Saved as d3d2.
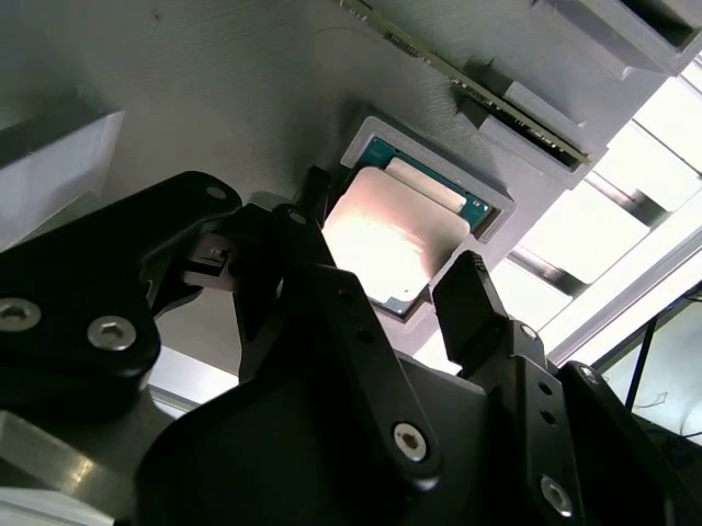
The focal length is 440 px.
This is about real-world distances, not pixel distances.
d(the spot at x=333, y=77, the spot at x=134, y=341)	100 millimetres
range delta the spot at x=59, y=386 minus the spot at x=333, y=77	-74 millimetres
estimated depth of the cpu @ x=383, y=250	147 millimetres
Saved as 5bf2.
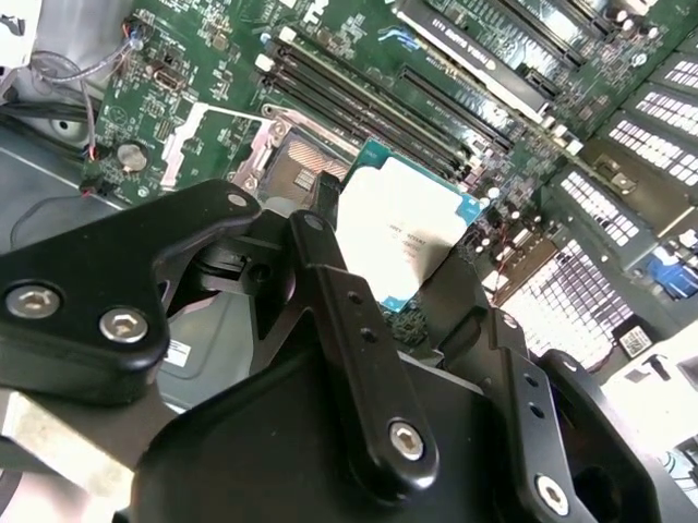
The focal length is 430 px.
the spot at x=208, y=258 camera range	102 millimetres
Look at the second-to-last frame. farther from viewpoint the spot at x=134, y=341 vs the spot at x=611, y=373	The spot at x=611, y=373
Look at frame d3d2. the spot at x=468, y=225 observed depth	143 millimetres
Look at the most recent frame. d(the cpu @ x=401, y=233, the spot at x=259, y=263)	56 millimetres
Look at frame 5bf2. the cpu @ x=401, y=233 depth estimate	145 millimetres
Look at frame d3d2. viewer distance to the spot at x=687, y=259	173 millimetres
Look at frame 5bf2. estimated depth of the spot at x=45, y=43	279 millimetres
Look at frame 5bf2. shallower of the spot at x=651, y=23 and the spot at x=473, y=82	The spot at x=473, y=82
